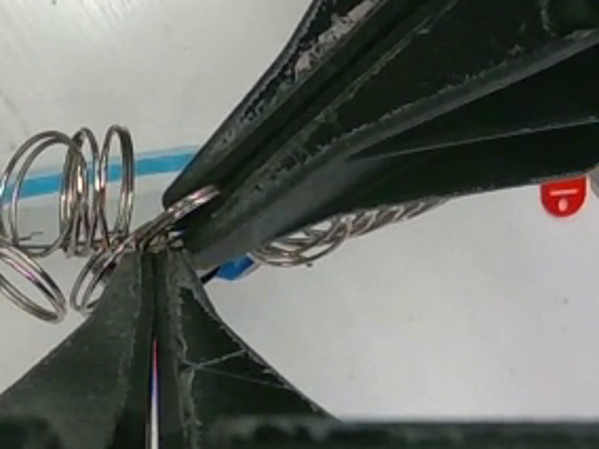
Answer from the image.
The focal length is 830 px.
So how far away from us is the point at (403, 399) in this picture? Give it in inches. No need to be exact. 16
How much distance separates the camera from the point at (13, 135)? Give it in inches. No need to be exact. 12
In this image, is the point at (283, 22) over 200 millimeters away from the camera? yep
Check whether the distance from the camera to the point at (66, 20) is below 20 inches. yep
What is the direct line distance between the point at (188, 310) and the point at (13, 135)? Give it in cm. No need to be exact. 23
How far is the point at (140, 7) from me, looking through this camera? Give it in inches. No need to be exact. 13
